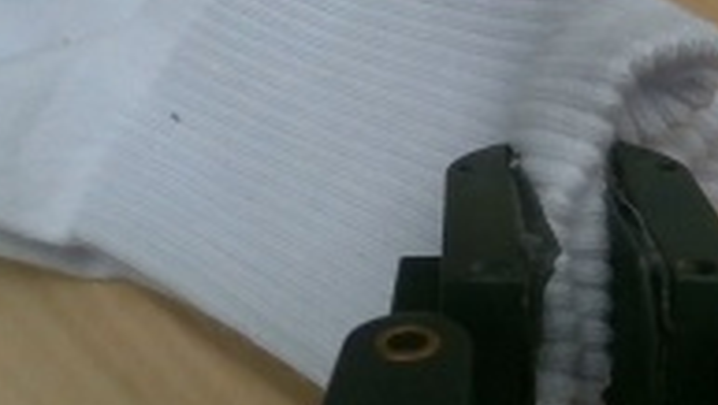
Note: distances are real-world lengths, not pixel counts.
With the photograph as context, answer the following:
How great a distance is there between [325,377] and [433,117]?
0.046m

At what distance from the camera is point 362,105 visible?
0.476 ft

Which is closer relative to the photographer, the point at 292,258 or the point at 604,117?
the point at 604,117

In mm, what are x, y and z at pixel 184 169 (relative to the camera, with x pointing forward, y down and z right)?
(153, -6, -31)

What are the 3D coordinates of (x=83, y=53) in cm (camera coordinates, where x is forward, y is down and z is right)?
(17.5, -3.1, -5.5)

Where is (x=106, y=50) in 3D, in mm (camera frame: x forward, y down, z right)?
(174, -32, -51)

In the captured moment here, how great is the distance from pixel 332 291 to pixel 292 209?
1.8 centimetres

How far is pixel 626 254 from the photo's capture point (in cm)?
8.4

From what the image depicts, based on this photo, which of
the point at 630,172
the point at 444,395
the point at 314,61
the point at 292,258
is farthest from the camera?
the point at 314,61

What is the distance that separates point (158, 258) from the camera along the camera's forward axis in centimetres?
14.4

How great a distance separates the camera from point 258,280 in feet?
0.441

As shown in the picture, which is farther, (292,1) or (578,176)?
(292,1)

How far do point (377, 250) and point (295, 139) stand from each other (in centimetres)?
3.0

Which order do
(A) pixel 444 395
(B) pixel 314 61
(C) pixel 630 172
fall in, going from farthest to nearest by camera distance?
(B) pixel 314 61
(C) pixel 630 172
(A) pixel 444 395

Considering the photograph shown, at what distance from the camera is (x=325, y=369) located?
12.2 centimetres

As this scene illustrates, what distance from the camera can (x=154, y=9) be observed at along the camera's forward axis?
0.177m

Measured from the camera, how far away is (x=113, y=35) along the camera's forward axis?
0.578 feet

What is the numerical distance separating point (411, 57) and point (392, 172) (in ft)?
0.082

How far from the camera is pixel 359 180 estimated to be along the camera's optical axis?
0.137m

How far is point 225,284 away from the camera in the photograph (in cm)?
13.7

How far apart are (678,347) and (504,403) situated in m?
0.017

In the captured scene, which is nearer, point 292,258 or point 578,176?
point 578,176

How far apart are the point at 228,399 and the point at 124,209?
0.126 ft
